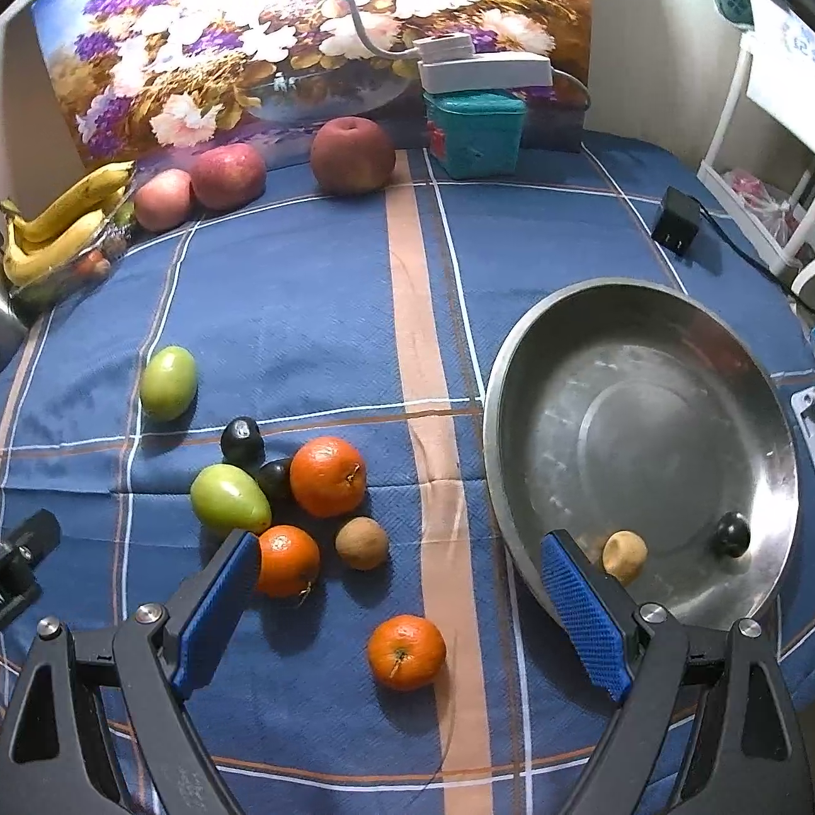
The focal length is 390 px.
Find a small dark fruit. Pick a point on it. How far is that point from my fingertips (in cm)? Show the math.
Where the fingertips would meet: at (400, 536), depth ≈ 12.9 cm
Small dark fruit: at (242, 446), depth ≈ 20.7 cm
Forward = object depth - fingertip depth = 20.7 - 12.9 = 7.8 cm
Right of the fingertips ≈ -8.8 cm
Down from the fingertips ≈ -2.7 cm
Total distance = sqrt(forward^2 + right^2 + down^2) = sqrt(7.8^2 + (-8.8)^2 + (-2.7)^2) = 12.1 cm
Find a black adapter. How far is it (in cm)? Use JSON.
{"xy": [676, 225], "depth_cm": 23.8}
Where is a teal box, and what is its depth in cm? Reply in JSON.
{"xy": [473, 128], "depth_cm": 25.5}
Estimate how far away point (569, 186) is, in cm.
30.0
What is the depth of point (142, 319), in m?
0.274
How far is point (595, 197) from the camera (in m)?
0.293
